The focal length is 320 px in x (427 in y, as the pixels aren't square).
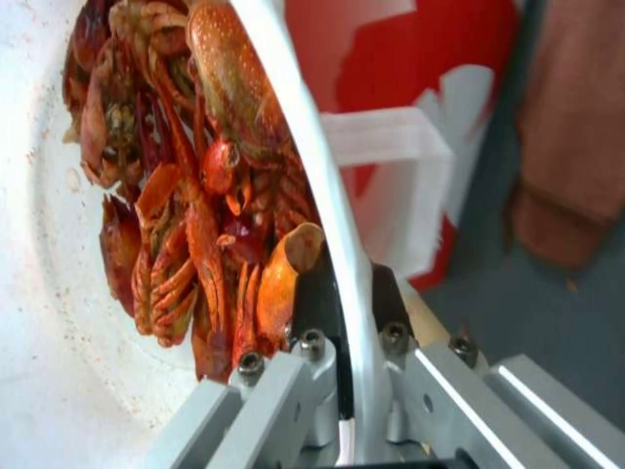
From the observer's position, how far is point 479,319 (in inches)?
16.52

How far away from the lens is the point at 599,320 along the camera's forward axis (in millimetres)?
316

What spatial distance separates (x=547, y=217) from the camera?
32.1 cm

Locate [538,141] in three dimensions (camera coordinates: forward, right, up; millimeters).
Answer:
(308, 216, 69)

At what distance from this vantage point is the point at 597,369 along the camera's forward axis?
1.061 ft

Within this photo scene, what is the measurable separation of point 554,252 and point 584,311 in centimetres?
5.4

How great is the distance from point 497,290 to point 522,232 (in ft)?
0.231

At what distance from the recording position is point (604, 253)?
0.977ft

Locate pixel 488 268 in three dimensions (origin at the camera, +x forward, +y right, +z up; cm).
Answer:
(39.8, 21.6, -2.9)

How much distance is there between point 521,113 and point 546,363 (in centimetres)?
21.3

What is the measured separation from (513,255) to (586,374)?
0.363 ft

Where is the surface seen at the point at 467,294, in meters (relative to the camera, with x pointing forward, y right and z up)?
(0.429, 0.204, -0.059)

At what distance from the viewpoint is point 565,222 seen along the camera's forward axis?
30.9 cm

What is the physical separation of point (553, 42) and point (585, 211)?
0.118 metres

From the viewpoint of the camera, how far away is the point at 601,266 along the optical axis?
302mm

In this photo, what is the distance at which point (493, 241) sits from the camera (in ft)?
1.270

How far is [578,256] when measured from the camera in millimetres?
309

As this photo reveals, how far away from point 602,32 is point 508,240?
0.170m
